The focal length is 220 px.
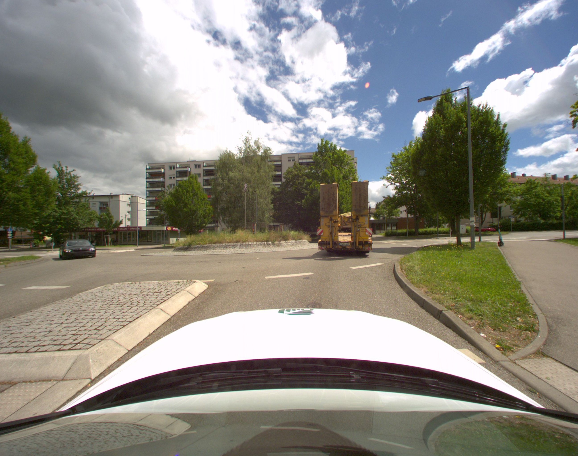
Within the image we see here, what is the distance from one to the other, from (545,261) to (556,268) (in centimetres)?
168

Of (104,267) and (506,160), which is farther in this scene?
(506,160)

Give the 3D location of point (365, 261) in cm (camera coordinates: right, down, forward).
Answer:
(285, 135, 857)

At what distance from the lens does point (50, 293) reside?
211 inches

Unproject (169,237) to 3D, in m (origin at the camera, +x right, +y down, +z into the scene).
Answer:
(-24.29, 2.04, 42.45)

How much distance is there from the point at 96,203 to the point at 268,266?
10176 centimetres

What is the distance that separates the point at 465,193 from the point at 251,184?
31.1 meters

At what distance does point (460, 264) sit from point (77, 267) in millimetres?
15672

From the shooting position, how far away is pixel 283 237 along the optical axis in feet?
53.0

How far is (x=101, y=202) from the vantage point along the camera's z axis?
79.7 meters

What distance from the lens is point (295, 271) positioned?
704cm

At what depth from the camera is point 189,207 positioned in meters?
29.7

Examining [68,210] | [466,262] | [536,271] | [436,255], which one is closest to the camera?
[536,271]

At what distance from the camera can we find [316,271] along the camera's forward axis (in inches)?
266

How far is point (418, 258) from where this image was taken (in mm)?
8115

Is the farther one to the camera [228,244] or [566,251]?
[228,244]

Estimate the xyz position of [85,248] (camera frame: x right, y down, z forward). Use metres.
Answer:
(-15.60, 1.65, 16.30)

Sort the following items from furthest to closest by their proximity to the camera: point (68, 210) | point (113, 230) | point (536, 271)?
point (113, 230) → point (68, 210) → point (536, 271)

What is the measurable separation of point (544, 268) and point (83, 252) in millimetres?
24968

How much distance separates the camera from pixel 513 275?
5304 millimetres

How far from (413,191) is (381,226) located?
16.9m

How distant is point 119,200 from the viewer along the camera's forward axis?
79226 mm

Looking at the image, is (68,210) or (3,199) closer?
(3,199)
